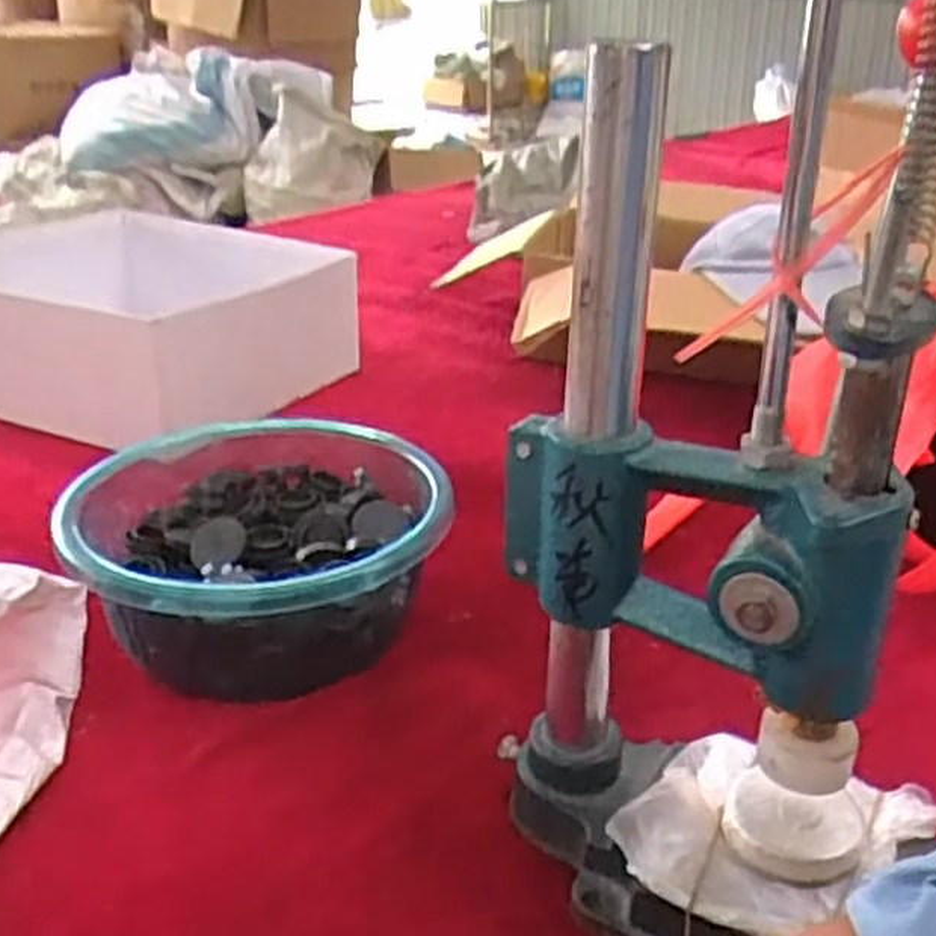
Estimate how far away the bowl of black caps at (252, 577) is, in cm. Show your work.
Edges: (49, 524), (452, 524)
True size ≈ 24.0 cm
Size in pixels = 452 − 49 = 403 px
Focal length ≈ 990 px
Depth = focal length × true size ÷ size in pixels = 990 × 24.0 ÷ 403 = 59.0 cm
